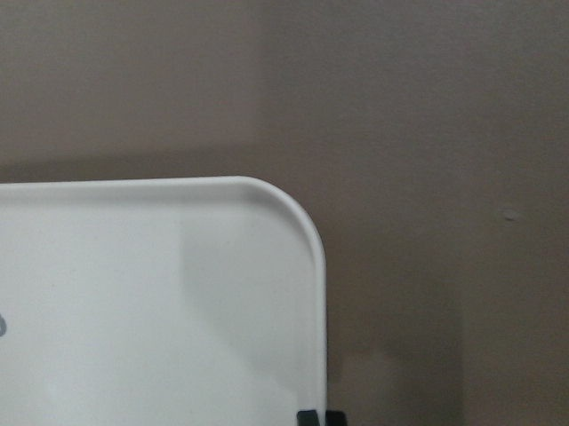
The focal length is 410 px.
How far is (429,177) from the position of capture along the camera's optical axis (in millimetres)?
167

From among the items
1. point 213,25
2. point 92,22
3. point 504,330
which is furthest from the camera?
point 92,22

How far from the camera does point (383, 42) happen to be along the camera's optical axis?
0.169 m

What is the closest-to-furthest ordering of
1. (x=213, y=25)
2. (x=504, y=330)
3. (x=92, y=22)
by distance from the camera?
(x=504, y=330) → (x=213, y=25) → (x=92, y=22)

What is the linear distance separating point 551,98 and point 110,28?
0.664 ft

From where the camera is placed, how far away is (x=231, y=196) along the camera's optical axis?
18.3 cm

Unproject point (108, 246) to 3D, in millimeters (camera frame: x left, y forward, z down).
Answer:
(86, 199, 17)

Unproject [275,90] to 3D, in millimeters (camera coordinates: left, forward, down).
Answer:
(5, 184, -55)

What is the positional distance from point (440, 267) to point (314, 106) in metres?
0.087

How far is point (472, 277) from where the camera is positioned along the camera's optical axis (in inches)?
6.49

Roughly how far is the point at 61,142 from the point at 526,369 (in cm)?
24.6

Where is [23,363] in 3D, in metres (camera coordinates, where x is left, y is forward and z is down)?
(0.133, 0.208, 0.077)

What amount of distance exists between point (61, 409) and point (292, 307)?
0.127 metres

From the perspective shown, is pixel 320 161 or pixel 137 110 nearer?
pixel 320 161

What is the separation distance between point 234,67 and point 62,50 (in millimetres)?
101

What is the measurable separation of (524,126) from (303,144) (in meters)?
0.087

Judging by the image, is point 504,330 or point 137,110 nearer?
point 504,330

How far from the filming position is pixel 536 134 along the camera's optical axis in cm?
15.5

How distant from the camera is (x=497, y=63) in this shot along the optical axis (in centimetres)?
15.7

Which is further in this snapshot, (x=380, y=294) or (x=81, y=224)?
(x=81, y=224)

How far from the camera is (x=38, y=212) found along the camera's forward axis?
0.210 m

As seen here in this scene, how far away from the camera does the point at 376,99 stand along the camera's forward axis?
171mm

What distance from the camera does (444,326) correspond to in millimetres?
169
